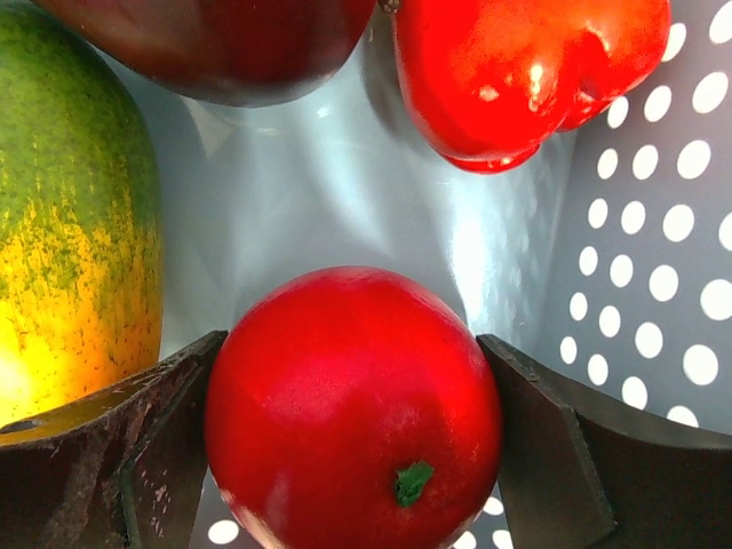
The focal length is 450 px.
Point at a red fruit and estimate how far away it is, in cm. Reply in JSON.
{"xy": [355, 408], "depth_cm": 8.9}
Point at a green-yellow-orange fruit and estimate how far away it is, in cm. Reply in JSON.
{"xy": [80, 185], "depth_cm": 10.1}
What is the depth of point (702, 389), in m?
0.100
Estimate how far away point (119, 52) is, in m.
0.093
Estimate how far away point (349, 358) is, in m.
0.093
